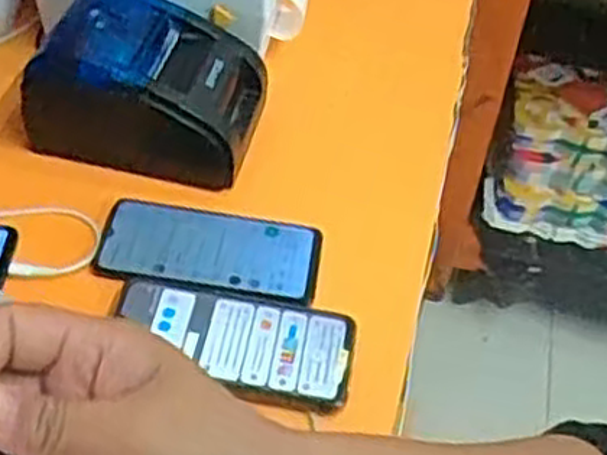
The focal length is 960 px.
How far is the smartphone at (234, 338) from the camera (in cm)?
67.7
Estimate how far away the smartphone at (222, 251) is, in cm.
73.5
